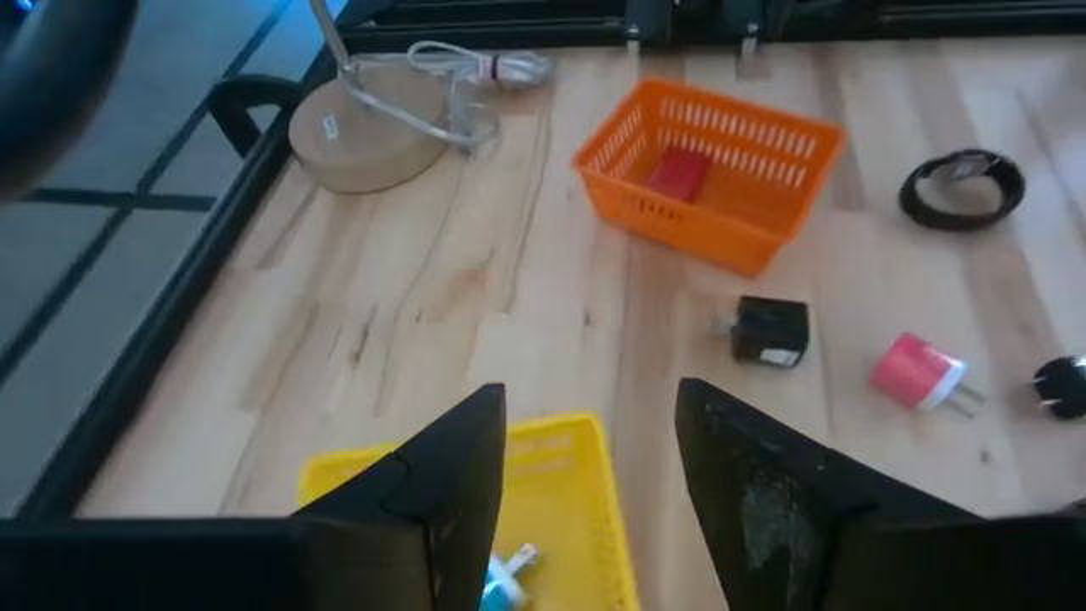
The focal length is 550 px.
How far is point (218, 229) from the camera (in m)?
0.446
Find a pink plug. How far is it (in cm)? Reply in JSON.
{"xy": [918, 374], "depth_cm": 29.4}
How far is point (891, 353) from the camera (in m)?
0.302
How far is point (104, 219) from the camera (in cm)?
187.2
